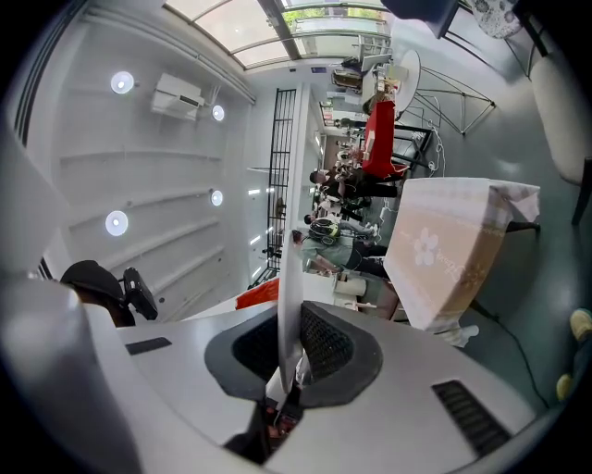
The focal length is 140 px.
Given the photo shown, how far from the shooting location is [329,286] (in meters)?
3.425

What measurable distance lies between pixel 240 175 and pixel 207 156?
1615mm

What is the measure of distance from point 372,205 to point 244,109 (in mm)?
6278

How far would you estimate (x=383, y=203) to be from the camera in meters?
2.785

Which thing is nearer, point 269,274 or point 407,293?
point 407,293

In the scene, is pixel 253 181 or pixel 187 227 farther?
pixel 253 181

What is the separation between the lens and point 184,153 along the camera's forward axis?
3.765m

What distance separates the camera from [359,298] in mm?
3101

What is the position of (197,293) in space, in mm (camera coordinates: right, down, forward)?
(-4679, 2882, 5412)

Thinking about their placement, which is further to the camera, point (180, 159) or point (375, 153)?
point (180, 159)

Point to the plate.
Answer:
[289, 310]

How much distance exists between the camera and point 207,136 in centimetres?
437.2

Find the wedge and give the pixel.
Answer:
(259, 295)

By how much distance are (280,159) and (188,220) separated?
4491 millimetres

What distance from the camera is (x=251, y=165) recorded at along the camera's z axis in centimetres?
566.1

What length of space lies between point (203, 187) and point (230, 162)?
166.0 centimetres

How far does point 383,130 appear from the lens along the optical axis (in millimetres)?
1159

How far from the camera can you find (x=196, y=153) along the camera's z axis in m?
4.216

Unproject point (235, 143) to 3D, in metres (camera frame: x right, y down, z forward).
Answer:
(-2.736, -3.919, 5.249)
